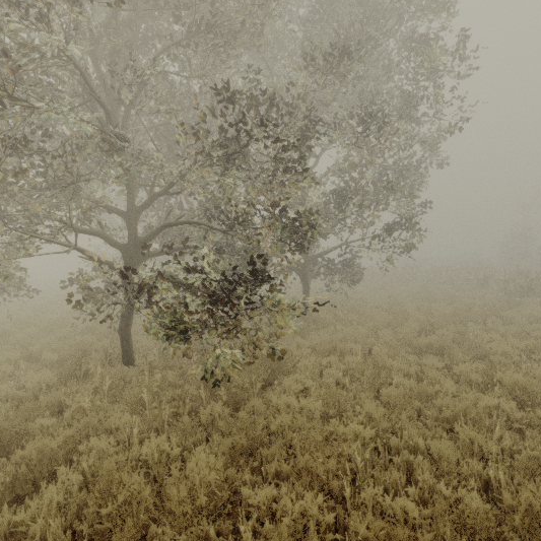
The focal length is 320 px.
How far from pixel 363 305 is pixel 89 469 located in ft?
49.4

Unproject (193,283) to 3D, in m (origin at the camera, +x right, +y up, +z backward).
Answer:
(-1.43, -0.24, -5.88)

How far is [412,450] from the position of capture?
504 centimetres

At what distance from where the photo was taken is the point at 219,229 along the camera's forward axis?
7647 millimetres

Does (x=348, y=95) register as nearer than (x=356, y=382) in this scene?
No

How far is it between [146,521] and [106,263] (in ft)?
18.2

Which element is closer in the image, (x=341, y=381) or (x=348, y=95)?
(x=341, y=381)

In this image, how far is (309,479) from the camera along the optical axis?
12.6 ft

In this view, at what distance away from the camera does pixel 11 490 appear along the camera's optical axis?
414cm

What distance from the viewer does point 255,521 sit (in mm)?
3645

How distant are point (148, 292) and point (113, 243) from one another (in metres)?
3.06

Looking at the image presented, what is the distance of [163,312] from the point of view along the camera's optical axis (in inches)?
227

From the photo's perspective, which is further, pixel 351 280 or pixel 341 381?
pixel 351 280

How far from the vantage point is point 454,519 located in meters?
3.64

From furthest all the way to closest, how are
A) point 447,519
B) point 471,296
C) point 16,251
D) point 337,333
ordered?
point 471,296
point 337,333
point 16,251
point 447,519

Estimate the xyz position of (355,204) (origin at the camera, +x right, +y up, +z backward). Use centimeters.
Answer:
(265, 208, -1038)

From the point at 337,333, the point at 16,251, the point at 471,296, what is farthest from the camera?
the point at 471,296

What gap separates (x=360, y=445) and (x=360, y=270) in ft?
31.7

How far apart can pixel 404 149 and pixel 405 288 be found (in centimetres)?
1485

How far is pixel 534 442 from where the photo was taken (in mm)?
4974

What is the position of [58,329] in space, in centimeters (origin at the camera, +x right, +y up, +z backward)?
(-843, -234, -1242)

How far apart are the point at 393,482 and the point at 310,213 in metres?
4.63
